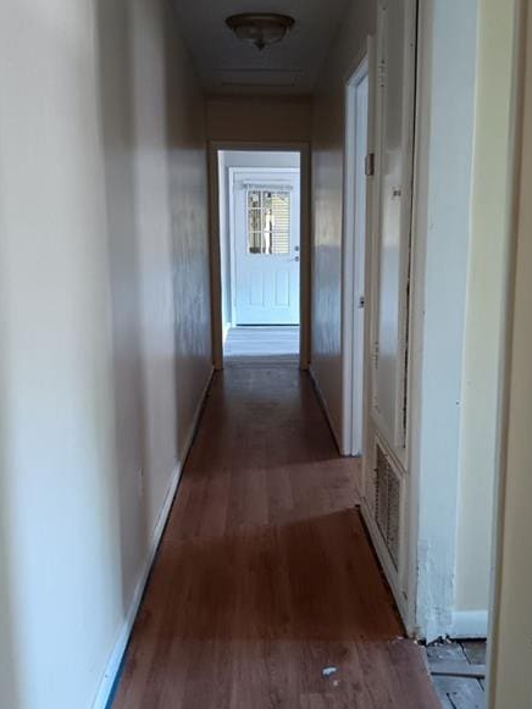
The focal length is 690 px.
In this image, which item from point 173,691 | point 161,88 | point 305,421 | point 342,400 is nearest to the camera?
point 173,691

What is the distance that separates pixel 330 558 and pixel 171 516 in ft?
2.58

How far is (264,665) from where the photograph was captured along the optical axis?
205cm

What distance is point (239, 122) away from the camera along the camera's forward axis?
5817 millimetres

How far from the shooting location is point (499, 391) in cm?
135

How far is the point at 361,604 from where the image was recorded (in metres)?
2.38

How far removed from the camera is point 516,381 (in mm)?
1272

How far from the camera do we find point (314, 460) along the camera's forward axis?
3.82 metres

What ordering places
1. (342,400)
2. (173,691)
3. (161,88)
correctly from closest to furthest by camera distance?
(173,691)
(161,88)
(342,400)

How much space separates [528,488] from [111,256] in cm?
134

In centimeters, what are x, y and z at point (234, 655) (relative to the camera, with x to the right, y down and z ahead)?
(-9, 92, 210)

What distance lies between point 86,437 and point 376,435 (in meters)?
1.39

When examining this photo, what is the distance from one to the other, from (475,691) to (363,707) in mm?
334

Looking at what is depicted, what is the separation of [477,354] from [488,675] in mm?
937

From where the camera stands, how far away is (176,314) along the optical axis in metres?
3.59

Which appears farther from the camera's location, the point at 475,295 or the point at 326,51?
the point at 326,51

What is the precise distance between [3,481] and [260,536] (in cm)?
187

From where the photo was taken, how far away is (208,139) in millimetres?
5796

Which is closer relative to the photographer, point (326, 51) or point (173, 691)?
point (173, 691)

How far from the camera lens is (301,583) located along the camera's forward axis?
2.52 metres

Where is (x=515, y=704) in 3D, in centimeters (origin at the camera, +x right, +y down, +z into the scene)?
(48, 67, 129)

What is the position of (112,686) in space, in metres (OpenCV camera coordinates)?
(-0.43, 0.94, 1.95)

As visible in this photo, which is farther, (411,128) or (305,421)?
(305,421)
